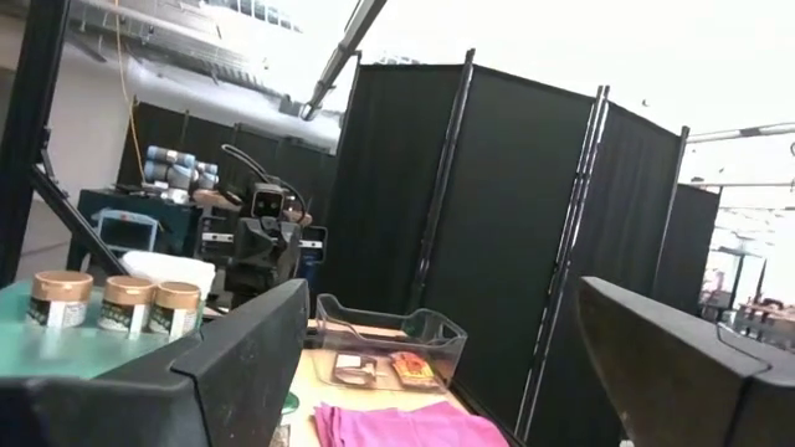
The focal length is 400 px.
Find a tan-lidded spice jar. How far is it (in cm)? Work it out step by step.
Pixel: (62, 287)
Endpoints: (54, 326), (64, 271)
Apparent span = √((64 − 54)² + (326 − 271)²) = 56 px
True span ≈ 6.8 cm
Distance from the camera = focal length × true span ÷ apparent span = 400 × 6.8 ÷ 56 = 48.6 cm
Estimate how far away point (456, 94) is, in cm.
151.7
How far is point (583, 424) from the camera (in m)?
1.705
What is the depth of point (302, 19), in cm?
368.5
